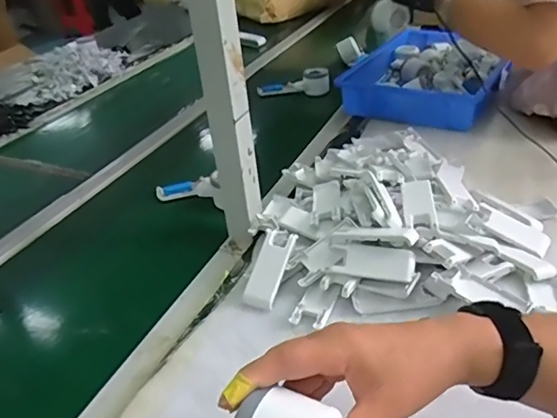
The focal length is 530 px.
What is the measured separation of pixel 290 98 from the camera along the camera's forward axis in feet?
3.815

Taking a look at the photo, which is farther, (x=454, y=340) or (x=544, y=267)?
(x=544, y=267)

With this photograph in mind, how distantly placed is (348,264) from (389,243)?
0.055 m

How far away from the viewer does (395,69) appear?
3.854 feet

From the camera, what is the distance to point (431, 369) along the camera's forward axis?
0.330 metres

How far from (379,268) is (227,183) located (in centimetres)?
22.8

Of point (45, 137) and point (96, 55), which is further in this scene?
point (96, 55)

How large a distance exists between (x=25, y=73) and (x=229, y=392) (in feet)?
4.303

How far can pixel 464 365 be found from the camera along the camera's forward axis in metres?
0.334

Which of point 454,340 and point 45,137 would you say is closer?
point 454,340

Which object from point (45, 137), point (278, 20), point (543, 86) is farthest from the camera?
point (278, 20)

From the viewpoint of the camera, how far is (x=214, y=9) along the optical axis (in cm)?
58.0

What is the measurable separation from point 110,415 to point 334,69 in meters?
1.532

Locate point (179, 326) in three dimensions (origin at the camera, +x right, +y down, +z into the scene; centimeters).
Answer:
(-11.8, 14.1, 63.7)

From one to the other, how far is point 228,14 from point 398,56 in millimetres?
681

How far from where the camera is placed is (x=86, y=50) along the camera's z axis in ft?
4.638

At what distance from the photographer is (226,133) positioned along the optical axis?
2.187 feet

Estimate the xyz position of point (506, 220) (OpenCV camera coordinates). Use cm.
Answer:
(29.3, 1.5, 68.8)

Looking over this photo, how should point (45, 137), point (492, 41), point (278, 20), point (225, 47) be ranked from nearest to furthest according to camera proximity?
point (225, 47) → point (492, 41) → point (45, 137) → point (278, 20)

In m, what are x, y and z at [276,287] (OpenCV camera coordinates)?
(-0.003, 0.094, 0.639)

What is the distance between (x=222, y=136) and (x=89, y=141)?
714mm

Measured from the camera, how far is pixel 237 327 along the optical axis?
2.002 feet

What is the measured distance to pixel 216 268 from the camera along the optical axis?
28.39 inches
